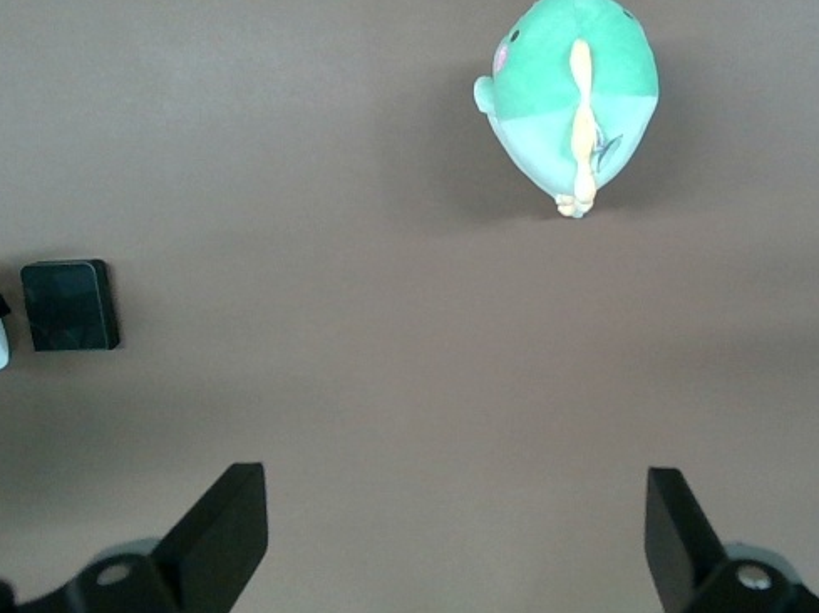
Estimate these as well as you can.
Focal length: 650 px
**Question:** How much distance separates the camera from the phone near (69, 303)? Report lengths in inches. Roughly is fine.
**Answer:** Somewhere near 23 in.

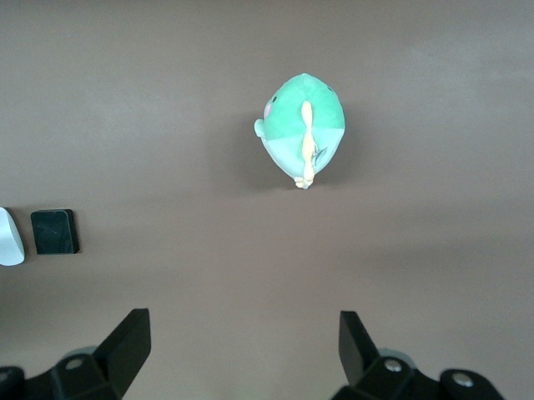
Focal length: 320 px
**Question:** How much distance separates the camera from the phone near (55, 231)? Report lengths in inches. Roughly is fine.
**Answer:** Somewhere near 23 in.

